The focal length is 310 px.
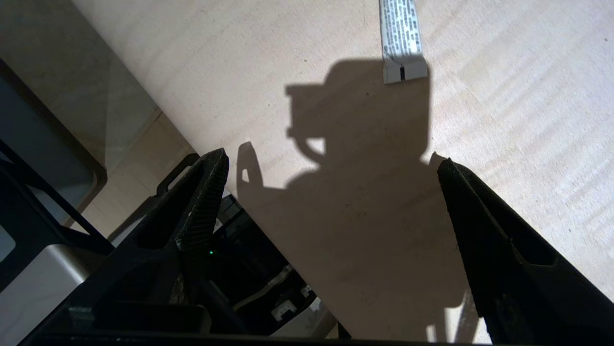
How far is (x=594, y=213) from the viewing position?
13.3 centimetres

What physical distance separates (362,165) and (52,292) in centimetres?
34.5

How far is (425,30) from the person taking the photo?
0.443 ft

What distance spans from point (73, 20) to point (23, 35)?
22.6cm

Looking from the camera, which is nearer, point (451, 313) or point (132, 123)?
point (451, 313)

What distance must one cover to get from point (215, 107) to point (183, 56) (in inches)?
1.22

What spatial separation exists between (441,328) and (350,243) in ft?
0.20

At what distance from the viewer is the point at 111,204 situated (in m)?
1.10

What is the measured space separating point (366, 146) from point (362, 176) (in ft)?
0.05

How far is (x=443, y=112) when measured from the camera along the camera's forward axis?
0.14 metres

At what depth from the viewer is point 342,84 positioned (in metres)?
0.14

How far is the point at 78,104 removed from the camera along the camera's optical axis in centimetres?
108.7

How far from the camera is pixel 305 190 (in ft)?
0.51

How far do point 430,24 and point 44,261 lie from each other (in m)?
0.39

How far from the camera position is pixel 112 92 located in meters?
1.05

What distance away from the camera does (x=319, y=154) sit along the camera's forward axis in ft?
0.50

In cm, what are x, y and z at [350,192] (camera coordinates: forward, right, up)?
(15.1, 2.1, -0.9)

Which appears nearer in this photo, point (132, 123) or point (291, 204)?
point (291, 204)

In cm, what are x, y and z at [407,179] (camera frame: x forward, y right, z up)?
(14.5, 4.7, -0.2)

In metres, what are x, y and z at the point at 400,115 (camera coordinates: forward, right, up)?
(0.142, 0.043, 0.027)
